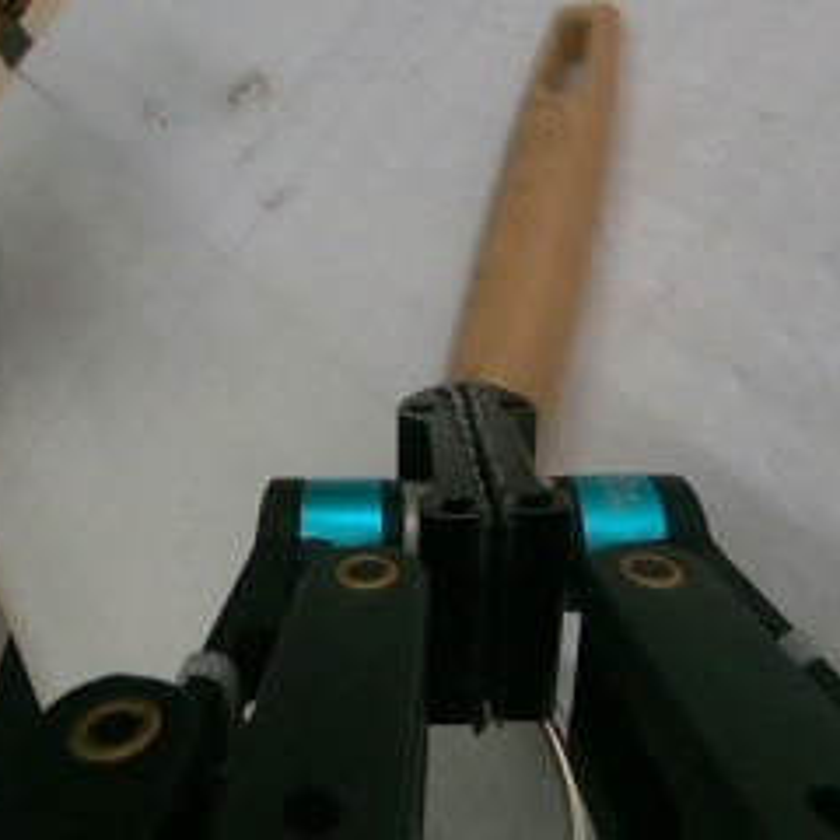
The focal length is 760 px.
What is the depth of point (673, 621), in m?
0.061
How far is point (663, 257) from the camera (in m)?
0.152
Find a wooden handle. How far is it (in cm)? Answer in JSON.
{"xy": [544, 211], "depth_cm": 16.0}
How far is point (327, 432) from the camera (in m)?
0.184
